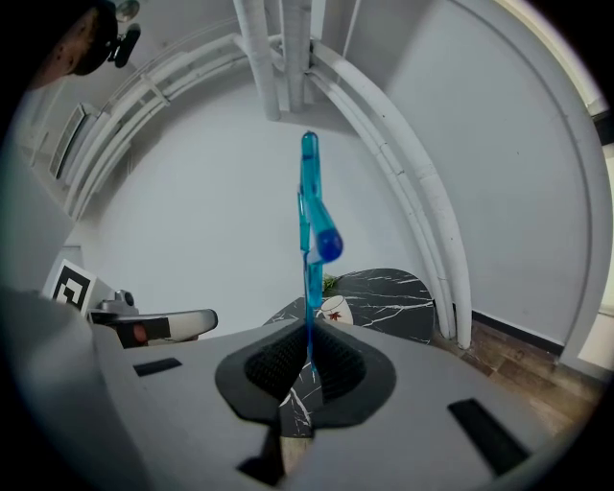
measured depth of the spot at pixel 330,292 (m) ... 0.775
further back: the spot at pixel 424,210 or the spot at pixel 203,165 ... spot at pixel 203,165
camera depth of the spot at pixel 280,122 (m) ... 0.985
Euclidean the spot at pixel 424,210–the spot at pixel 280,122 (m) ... 1.234
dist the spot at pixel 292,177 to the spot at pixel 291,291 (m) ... 0.796
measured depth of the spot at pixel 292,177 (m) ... 0.978
